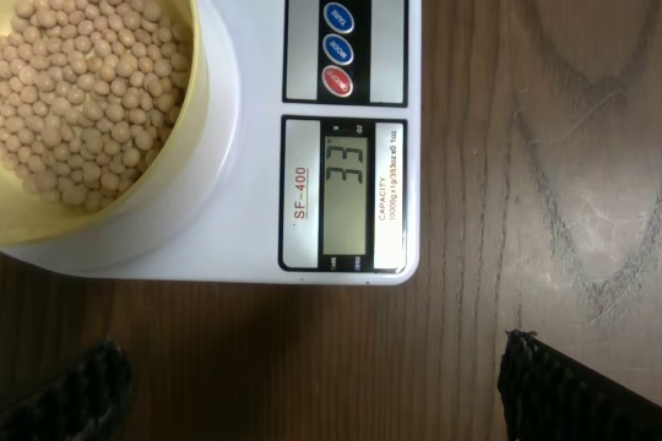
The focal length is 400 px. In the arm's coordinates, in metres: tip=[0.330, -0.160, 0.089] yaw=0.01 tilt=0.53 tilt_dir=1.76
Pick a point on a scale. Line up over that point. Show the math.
Scale: at (291, 200)
Spot straight below the gripper: (334, 304)
Offset right in the picture: about -0.019 m
Offset up in the picture: about 0.048 m
Picture right, in the arm's axes = (cos(yaw), sin(yaw)) = (cos(0.01), sin(0.01)) = (1.000, 0.010)
Picture up, in the arm's axes = (-sin(yaw), cos(yaw)) = (-0.010, 1.000)
Move = offset right * picture right + offset up * picture up = -0.019 * (1.000, 0.010) + 0.048 * (-0.010, 1.000) = (-0.019, 0.048) m
Target = tip + move = (0.330, -0.160) + (-0.019, 0.048) = (0.311, -0.112) m
Length of the move = sqrt((-0.019)^2 + 0.048^2) = 0.052 m
Lined up to begin with (within 0.02 m)? 0.052 >= 0.02, so no
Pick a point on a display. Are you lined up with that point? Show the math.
Display: at (345, 148)
Spot straight below the gripper: (334, 304)
Offset right in the picture: about 0.005 m
Offset up in the picture: about 0.071 m
Picture right, in the arm's axes = (cos(yaw), sin(yaw)) = (cos(0.01), sin(0.01)) = (1.000, 0.010)
Picture up, in the arm's axes = (-sin(yaw), cos(yaw)) = (-0.010, 1.000)
Move = offset right * picture right + offset up * picture up = 0.005 * (1.000, 0.010) + 0.071 * (-0.010, 1.000) = (0.004, 0.071) m
Target = tip + move = (0.330, -0.160) + (0.004, 0.071) = (0.334, -0.089) m
Length of the move = sqrt(0.004^2 + 0.071^2) = 0.071 m
Lined up (within 0.02 m)? 0.071 >= 0.02, so no
